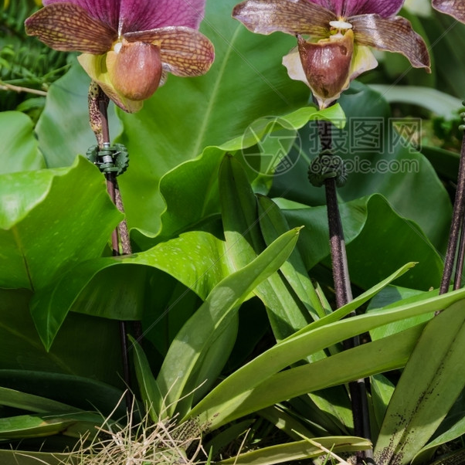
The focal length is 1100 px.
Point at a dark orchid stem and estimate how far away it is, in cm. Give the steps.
Position in the image: (345, 292)
Edges: (322, 120), (366, 463)
Span in pixels = √((366 − 322)² + (463 − 120)²) = 346 px
Physical span ≈ 17.5 cm
Depth = focal length × physical span ÷ span in pixels = 1100 × 17.5 ÷ 346 = 55.6 cm
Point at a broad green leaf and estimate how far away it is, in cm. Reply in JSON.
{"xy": [365, 323], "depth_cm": 50.3}
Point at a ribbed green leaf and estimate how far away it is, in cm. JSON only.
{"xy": [429, 384], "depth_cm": 54.7}
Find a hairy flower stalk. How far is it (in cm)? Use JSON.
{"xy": [341, 29], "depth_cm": 52.0}
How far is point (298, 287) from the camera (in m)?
0.58
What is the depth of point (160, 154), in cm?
63.8
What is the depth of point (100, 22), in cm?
52.9
